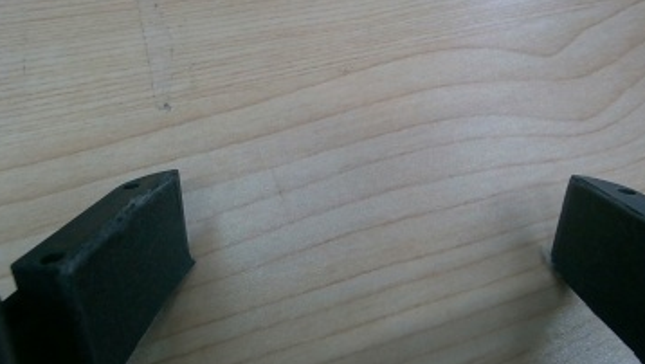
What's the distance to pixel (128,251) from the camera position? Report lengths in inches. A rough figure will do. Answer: 3 in
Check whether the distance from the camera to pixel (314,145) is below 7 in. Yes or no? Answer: yes
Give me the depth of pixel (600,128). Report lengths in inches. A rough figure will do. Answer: 4 in
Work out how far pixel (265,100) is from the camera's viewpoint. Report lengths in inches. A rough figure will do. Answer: 5 in
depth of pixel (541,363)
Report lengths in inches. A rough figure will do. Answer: 3 in
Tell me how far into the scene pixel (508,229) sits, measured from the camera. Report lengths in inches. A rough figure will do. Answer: 4 in
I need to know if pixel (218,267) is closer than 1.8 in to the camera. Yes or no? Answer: no
